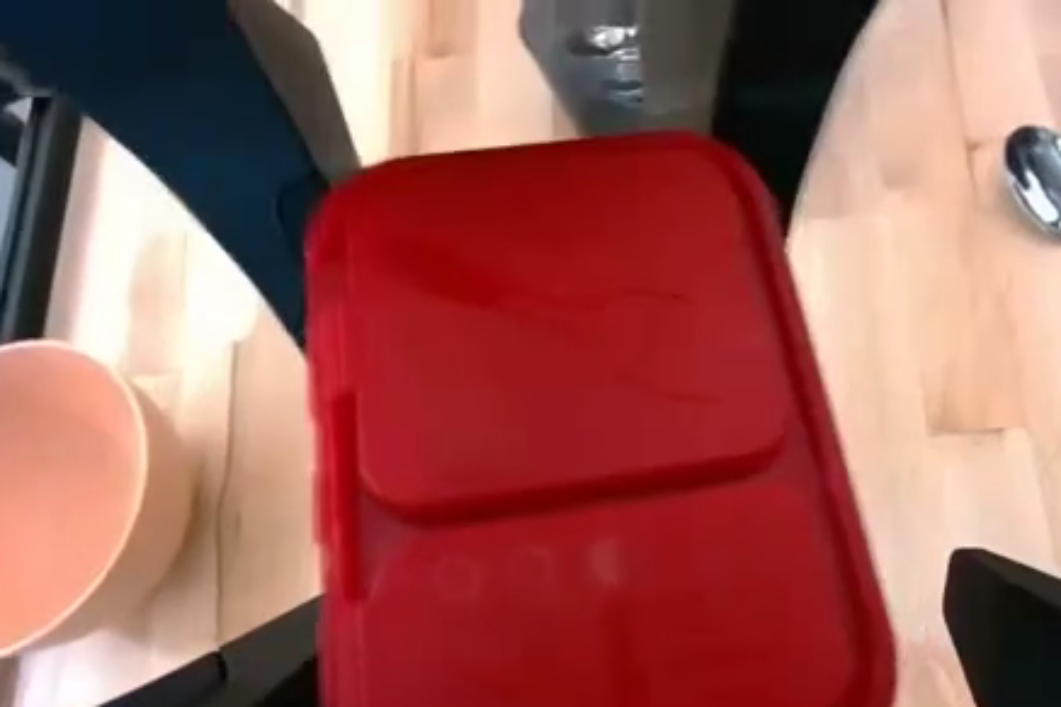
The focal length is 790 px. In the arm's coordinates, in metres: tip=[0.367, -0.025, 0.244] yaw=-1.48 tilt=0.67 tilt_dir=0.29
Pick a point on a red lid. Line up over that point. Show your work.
Red lid: pixel (605, 652)
Where the gripper would land: (693, 581)
Offset right in the picture ≈ -0.003 m
Offset up in the picture ≈ -0.012 m
Picture right, in the arm's axes = (cos(yaw), sin(yaw)) = (cos(-1.48), sin(-1.48)) = (0.091, -0.996)
Picture up, in the arm's axes = (-sin(yaw), cos(yaw)) = (0.996, 0.091)
Move = offset right · picture right + offset up · picture up = -0.003 · (0.091, -0.996) + (-0.012) · (0.996, 0.091) = (-0.012, 0.002) m
New position = tip + move = (0.367, -0.025) + (-0.012, 0.002) = (0.355, -0.023) m
Distance to move = √((-0.012)² + 0.002²) = 0.012 m
Already lined up (within 0.02 m)? 0.012 < 0.02, so yes
